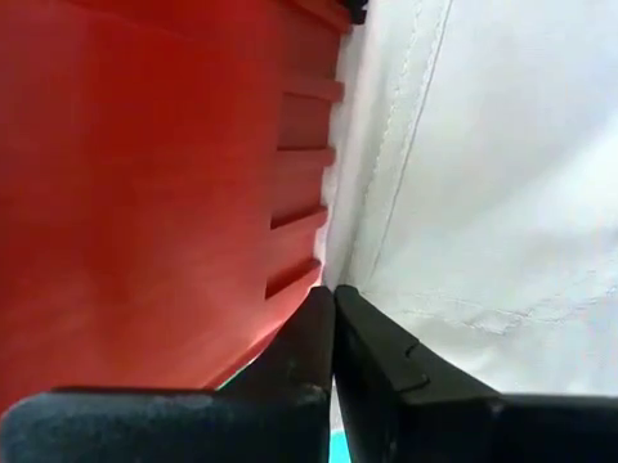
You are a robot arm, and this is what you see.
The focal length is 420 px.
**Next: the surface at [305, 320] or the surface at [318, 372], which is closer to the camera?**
The surface at [318, 372]

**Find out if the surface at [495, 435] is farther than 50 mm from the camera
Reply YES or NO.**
NO

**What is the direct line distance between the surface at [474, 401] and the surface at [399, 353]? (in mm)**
32 mm

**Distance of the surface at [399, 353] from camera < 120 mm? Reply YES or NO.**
YES

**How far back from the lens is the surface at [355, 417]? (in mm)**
79 mm

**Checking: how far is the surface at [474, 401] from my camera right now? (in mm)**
39 mm

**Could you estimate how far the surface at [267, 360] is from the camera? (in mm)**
66 mm

